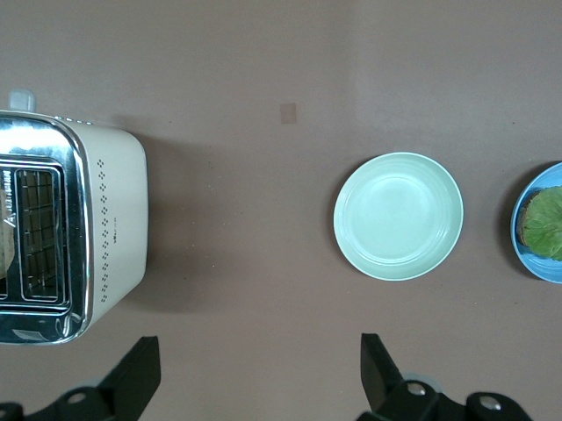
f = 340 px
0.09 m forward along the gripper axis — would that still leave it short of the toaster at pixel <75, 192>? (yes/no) Yes.
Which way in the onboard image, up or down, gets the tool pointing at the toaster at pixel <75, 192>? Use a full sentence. To point straight at the toaster at pixel <75, 192>, the robot's hand shifts in its camera picture up.
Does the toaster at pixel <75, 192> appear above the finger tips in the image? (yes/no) Yes.
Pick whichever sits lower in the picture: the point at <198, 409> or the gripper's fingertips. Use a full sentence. The point at <198, 409> is lower in the picture.
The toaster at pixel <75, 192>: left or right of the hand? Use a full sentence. For alignment with the toaster at pixel <75, 192>, the direction of travel is left.
